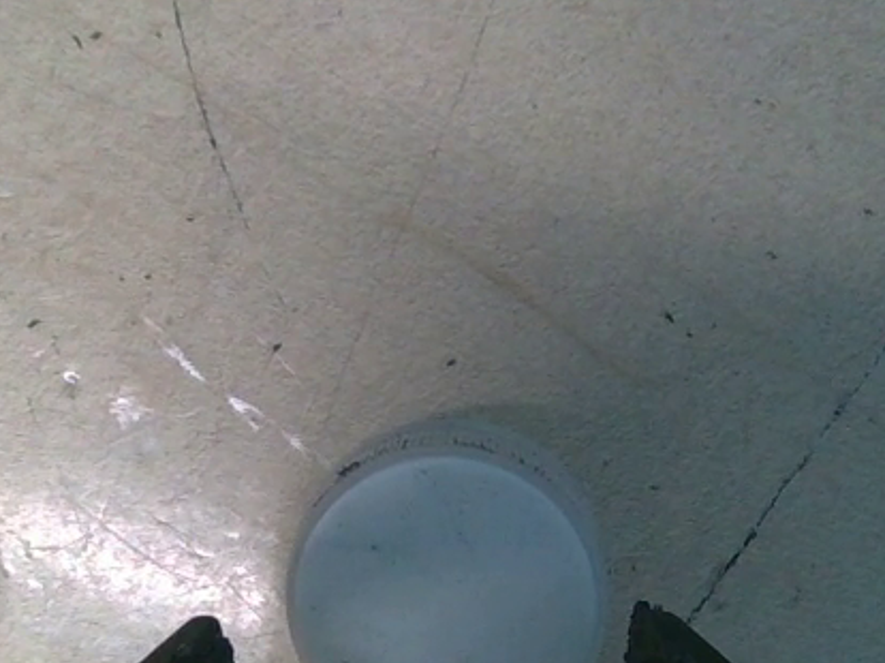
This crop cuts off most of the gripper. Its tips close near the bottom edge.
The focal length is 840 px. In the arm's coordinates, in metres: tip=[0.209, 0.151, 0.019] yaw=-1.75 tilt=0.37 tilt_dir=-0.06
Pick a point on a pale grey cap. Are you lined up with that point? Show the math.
Pale grey cap: pixel (447, 599)
Where the gripper would land: (434, 641)
Offset right in the image ≈ 0.001 m
Offset up in the image ≈ 0.005 m
Image right, in the arm's axes = (cos(yaw), sin(yaw)) = (cos(-1.75), sin(-1.75)) = (-0.178, -0.984)
Image up, in the arm's axes = (-sin(yaw), cos(yaw)) = (0.984, -0.178)
Move = offset right × image right + offset up × image up = 0.001 × (-0.178, -0.984) + 0.005 × (0.984, -0.178) = (0.005, -0.002) m
New position = tip + move = (0.209, 0.151) + (0.005, -0.002) = (0.214, 0.149) m
Distance to move = √(0.005² + (-0.002)²) = 0.005 m
Lined up (within 0.02 m)? 0.005 < 0.02, so yes
